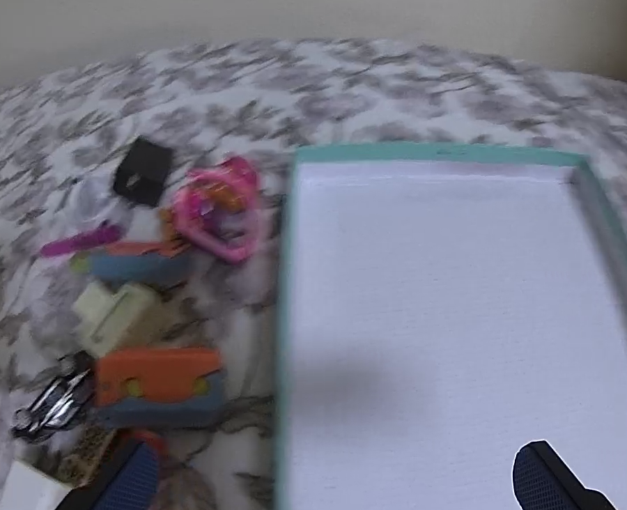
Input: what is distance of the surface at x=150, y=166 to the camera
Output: 31.3cm
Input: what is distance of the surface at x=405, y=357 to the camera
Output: 22.9cm
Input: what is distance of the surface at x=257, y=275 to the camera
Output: 27.6cm
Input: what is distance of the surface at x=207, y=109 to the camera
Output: 40.6cm
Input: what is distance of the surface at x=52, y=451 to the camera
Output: 21.0cm
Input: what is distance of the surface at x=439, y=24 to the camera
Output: 45.8cm
